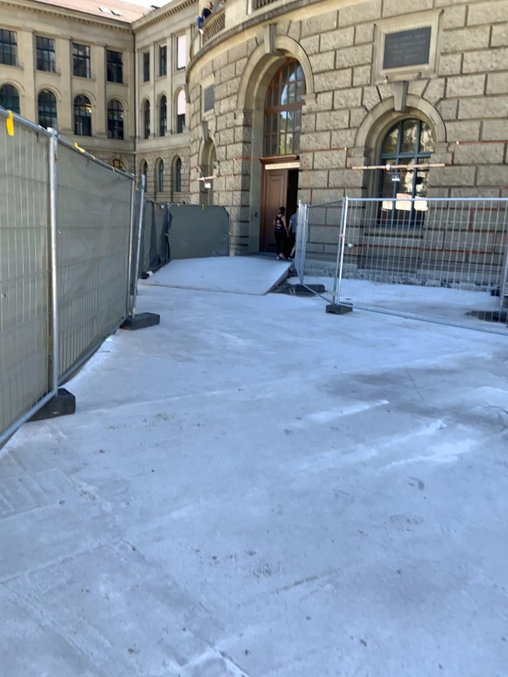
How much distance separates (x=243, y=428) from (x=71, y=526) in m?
1.63

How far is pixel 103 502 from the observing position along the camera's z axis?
113 inches

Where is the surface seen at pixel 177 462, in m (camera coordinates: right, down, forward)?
(-0.47, 0.76, 3.41)

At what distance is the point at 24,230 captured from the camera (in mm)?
3455

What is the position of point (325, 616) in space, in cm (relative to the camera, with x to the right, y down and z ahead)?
(26, 105, 212)

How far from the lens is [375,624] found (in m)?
2.09

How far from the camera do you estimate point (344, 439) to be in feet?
13.0

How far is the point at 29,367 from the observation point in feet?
12.3

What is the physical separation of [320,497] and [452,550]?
0.73m

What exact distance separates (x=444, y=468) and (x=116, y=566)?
2.14 m

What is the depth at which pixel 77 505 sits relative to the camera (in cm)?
283

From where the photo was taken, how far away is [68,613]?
2049 mm

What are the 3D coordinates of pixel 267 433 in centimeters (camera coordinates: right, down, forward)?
(9, 68, 398)

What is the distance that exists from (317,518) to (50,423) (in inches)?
80.7

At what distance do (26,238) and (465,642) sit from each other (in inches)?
124

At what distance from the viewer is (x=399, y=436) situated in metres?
4.07

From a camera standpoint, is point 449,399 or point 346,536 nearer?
point 346,536

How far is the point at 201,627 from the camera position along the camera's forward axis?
203 cm

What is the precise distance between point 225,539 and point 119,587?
1.81ft
